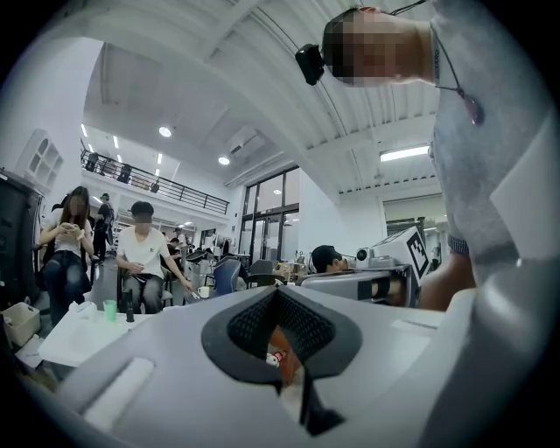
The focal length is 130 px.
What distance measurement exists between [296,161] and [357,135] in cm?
100.7

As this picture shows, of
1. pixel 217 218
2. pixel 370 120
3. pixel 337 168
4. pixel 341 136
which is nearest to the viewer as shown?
pixel 370 120

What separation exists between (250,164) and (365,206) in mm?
5433

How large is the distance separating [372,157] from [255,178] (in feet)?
16.664

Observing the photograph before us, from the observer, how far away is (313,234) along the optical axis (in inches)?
148.75

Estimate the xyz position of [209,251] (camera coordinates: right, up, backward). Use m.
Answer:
(-1.479, -0.646, -2.672)

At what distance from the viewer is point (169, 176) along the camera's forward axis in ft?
18.618

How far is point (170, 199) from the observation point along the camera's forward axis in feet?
15.716

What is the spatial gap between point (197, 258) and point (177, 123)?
225.04 inches

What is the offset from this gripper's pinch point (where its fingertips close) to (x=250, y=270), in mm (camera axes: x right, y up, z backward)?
(-498, -841, -2207)

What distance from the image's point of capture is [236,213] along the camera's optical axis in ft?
21.865

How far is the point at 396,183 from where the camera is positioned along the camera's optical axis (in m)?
2.542

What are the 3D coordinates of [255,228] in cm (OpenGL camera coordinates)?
(-101.7, -30.9, -593.6)

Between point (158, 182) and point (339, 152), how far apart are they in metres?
6.981

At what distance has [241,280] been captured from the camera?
2702 millimetres

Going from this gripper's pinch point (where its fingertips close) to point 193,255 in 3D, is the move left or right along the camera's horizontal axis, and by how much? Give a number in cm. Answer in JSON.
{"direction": "left", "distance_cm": 169.7}

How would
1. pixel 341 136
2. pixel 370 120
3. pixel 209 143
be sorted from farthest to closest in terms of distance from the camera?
pixel 209 143 > pixel 341 136 > pixel 370 120

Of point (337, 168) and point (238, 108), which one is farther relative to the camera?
point (337, 168)

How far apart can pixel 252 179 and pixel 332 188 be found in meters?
4.400

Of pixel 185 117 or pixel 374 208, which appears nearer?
pixel 374 208

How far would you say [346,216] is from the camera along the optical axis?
331.2 cm

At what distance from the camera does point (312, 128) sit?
1.615 m

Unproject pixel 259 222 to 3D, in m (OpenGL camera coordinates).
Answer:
(-0.807, -0.030, -5.865)

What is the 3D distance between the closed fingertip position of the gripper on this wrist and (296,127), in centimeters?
209.9

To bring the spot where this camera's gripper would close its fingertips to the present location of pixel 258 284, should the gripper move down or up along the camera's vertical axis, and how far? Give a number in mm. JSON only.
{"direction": "down", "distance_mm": 723}

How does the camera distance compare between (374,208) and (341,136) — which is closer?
(341,136)

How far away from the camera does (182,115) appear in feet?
12.114
